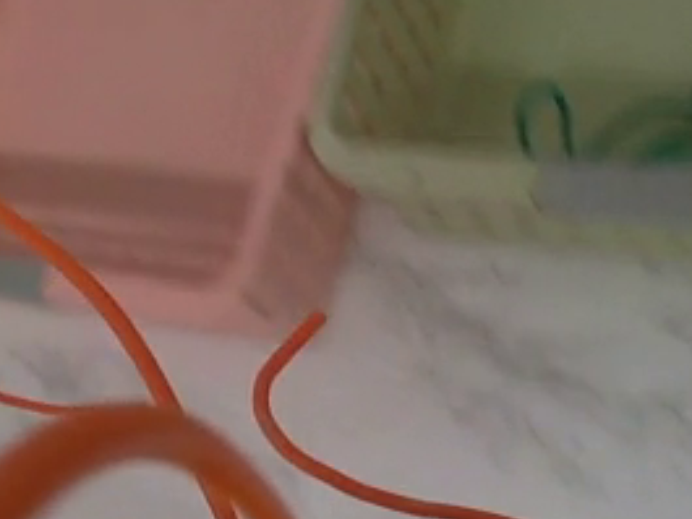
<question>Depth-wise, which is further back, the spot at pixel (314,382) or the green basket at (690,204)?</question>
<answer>spot at pixel (314,382)</answer>
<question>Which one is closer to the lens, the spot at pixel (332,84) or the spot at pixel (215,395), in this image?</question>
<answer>spot at pixel (332,84)</answer>
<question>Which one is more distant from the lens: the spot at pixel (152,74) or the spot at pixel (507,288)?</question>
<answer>spot at pixel (152,74)</answer>
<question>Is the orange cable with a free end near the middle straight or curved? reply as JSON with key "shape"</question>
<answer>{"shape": "curved"}</answer>
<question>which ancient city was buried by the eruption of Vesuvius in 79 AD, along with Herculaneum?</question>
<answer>Pompeii</answer>
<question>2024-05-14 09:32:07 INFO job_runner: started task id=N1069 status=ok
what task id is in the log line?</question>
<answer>The task id is N1069.</answer>
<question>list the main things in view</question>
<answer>Pink basket, green basket, orange cables, dark green cable, marbled surface</answer>
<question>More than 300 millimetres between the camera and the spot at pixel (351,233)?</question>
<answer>Yes.</answer>
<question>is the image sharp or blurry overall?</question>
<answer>Blurry and soft</answer>
